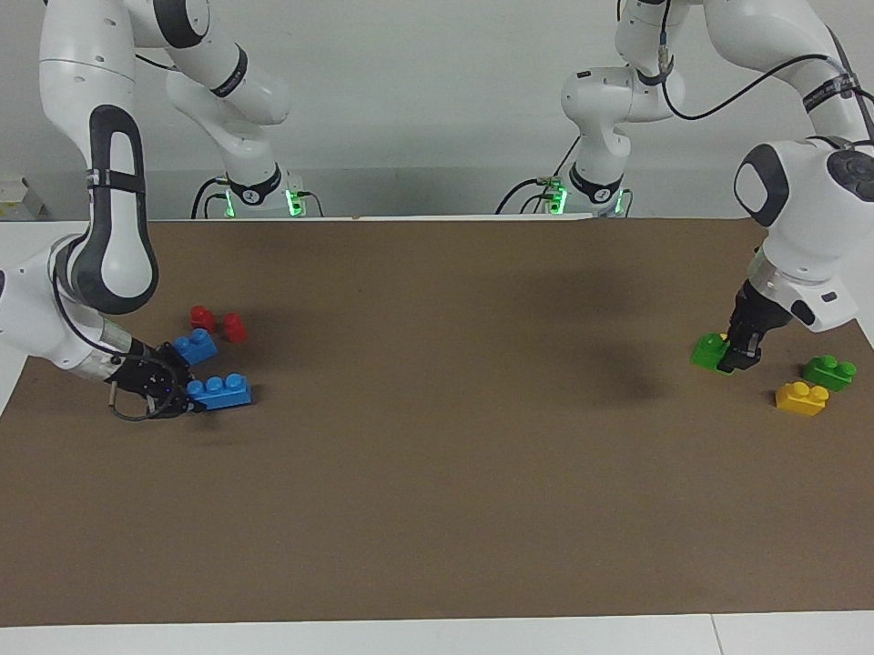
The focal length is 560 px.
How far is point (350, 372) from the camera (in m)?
1.016
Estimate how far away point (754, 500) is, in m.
0.888
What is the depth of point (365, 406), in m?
0.973
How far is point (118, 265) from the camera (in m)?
0.687
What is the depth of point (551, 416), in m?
0.970
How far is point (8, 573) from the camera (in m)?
0.807
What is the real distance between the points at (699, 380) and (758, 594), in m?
0.353
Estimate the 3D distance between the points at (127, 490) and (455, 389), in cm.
55.6
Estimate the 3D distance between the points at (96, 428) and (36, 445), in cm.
9.2
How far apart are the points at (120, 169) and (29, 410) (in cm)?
52.0
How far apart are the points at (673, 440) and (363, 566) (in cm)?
54.5
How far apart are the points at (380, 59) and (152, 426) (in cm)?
118.3
